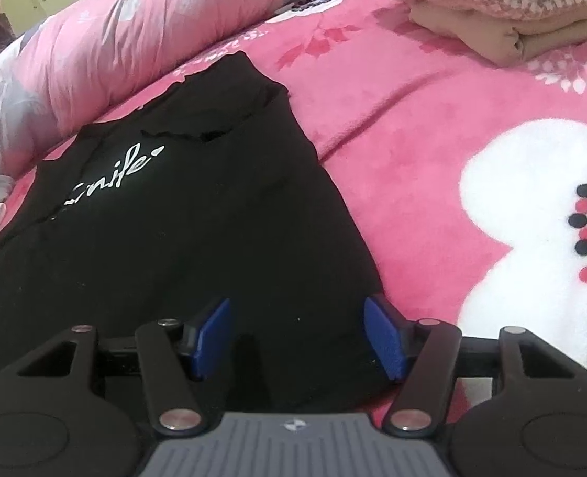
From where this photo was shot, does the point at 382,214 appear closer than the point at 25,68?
Yes

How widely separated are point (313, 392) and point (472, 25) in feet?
1.074

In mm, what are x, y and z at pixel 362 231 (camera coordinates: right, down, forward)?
(35, -3, 197)

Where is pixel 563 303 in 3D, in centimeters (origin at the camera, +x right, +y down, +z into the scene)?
(10.0, 2.6, 11.9)

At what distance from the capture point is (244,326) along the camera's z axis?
0.164 meters

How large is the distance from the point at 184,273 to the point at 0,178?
2.253 feet

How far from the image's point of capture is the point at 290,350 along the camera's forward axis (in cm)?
14.5

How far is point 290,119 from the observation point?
12.60 inches

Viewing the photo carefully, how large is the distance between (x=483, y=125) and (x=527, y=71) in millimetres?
87

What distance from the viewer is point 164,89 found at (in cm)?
60.2

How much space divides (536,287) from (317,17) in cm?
61.1

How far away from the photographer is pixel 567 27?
0.785 ft

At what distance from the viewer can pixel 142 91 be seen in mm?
663

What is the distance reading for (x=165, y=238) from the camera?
252 mm

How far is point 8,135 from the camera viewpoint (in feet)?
1.994

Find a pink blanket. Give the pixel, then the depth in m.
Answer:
(418, 109), 0.263 m

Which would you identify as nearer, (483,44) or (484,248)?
(484,248)
